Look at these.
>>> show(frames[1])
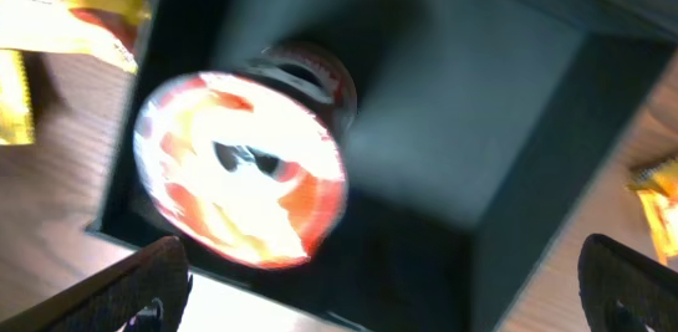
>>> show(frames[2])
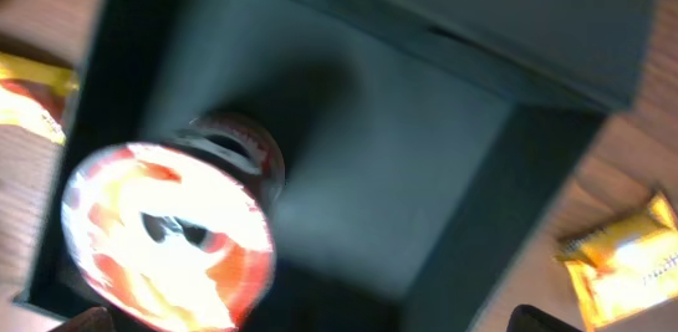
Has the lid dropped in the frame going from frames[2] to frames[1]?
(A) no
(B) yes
A
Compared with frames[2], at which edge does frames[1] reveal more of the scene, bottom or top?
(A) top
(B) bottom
B
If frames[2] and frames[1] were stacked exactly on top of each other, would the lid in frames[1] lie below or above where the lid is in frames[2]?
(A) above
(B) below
A
